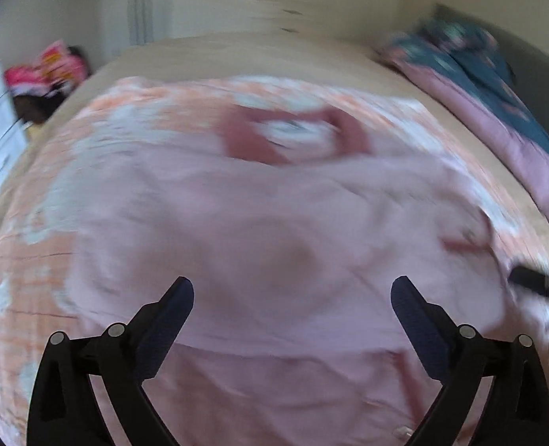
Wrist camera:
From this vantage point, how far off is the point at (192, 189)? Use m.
The depth is 0.208 m.
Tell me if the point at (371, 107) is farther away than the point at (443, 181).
Yes
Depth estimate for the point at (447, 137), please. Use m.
About 0.495 m.
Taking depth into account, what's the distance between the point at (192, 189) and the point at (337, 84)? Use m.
approx 0.611 m
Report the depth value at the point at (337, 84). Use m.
Around 0.617 m.
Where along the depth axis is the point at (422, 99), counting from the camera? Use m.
0.698 m, roughly.
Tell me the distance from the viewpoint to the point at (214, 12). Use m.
Approximately 1.594 m.
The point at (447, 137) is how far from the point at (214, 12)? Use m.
That's roughly 2.301 m.
